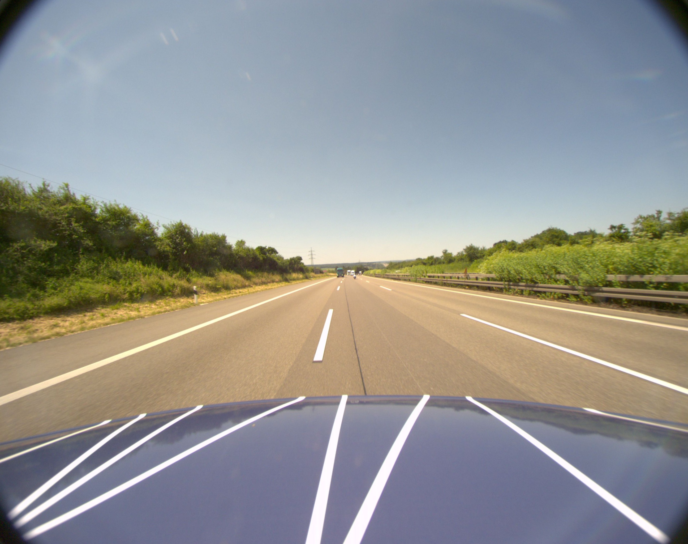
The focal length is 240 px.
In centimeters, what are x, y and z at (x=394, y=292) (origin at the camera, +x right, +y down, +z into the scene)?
(379, 135, 1872)

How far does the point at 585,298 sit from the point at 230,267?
110 feet

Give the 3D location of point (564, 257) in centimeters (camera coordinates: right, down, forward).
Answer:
(894, -70, 985)

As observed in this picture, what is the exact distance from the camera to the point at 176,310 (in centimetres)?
1212

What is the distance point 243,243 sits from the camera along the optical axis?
3602cm

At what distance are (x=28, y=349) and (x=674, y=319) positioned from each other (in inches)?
671

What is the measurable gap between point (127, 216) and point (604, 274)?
2665 cm

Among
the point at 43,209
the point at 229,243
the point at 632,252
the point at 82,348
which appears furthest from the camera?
the point at 229,243

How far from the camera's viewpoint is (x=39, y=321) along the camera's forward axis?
353 inches

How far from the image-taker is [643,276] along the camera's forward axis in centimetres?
717

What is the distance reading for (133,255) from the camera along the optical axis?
57.5 feet

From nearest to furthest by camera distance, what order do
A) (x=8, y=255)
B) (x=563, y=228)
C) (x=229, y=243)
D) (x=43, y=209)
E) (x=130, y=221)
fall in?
1. (x=8, y=255)
2. (x=43, y=209)
3. (x=130, y=221)
4. (x=229, y=243)
5. (x=563, y=228)

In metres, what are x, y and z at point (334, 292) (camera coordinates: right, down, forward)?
(-0.91, 1.47, 20.69)

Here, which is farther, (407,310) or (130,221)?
(130,221)

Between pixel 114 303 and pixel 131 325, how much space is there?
502cm

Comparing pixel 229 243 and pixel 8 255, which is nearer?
pixel 8 255

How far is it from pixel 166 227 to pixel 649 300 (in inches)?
1166

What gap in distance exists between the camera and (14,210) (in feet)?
37.3

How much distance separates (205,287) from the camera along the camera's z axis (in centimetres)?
2057

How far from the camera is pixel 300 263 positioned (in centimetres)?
7156

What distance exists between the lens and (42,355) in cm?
561

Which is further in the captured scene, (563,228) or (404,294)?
(563,228)

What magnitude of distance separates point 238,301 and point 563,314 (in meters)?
16.3
